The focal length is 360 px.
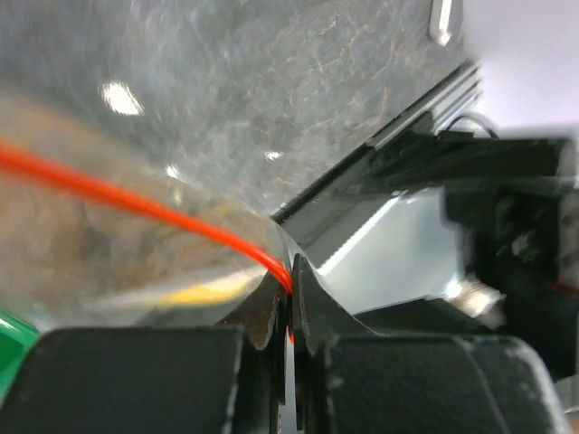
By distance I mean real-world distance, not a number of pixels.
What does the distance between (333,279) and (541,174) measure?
0.464 m

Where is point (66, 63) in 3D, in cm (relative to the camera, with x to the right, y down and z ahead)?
(-18.7, -12.7, 28.7)

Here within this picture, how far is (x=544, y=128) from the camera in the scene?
2.471 ft

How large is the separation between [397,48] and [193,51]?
1.188ft

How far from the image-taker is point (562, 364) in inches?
6.85

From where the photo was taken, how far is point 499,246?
0.201 metres

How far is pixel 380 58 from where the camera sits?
0.549 meters

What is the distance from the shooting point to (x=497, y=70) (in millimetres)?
747

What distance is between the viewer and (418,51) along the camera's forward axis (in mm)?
612

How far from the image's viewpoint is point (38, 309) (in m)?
0.314

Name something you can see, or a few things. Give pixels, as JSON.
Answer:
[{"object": "zipper", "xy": [136, 203]}]

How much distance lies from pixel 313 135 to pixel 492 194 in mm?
325

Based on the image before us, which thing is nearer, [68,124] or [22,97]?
[22,97]

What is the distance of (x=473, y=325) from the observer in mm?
223

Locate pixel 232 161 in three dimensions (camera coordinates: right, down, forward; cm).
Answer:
(-7.2, -6.7, 41.5)

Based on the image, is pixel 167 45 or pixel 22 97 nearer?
pixel 22 97

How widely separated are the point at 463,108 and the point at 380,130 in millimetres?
307

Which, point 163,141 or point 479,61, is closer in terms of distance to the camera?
point 163,141
